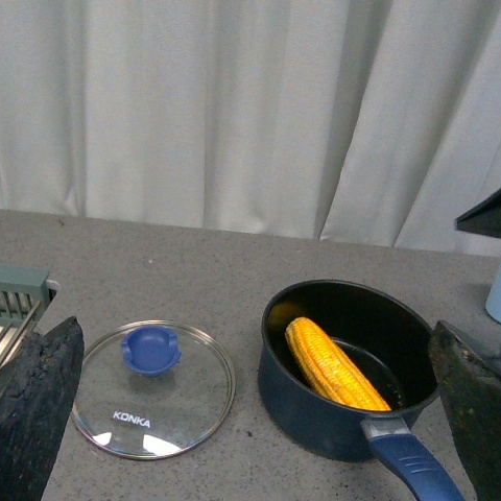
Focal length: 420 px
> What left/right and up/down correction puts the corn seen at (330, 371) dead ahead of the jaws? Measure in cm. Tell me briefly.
Just 9.7 centimetres to the right and 21.5 centimetres down.
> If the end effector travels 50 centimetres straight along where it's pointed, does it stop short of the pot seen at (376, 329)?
No.
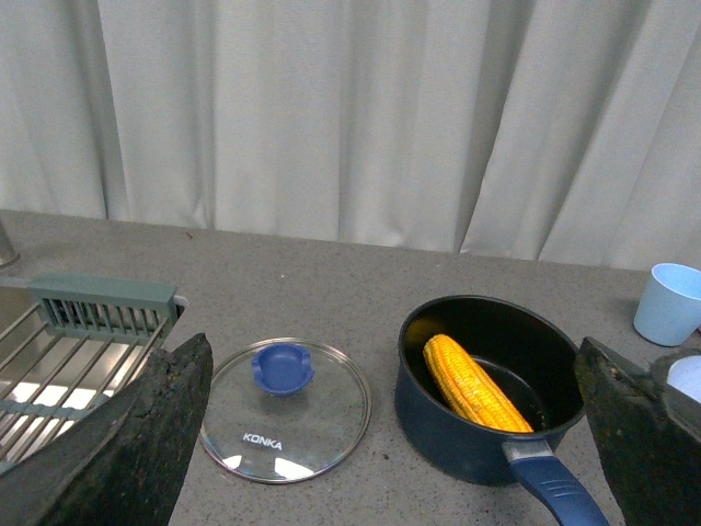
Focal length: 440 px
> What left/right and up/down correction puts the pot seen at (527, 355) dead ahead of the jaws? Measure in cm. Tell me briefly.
Just 17.5 centimetres to the right and 23.6 centimetres down.
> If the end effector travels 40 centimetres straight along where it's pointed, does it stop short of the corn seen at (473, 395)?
No.
